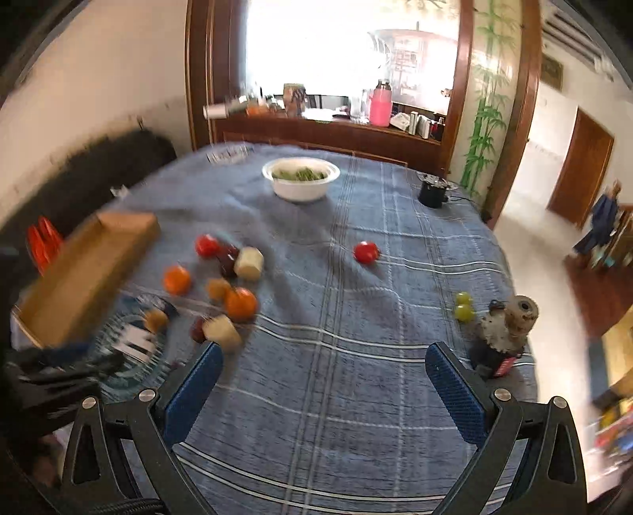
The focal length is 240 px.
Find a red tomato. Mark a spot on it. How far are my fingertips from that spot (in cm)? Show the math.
Where the fingertips would meet: pixel (325, 339), depth ≈ 12.9 cm
Red tomato: pixel (366, 252), depth ≈ 32.6 cm
Forward = object depth − fingertip depth = 32.6 − 12.9 = 19.7 cm
Right of the fingertips ≈ 5.7 cm
Down from the fingertips ≈ -6.3 cm
Total distance = √(forward² + right² + down²) = √(19.7² + 5.7² + (-6.3)²) = 21.5 cm
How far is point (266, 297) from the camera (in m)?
0.284
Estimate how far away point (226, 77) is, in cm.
99.9
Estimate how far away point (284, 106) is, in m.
0.944
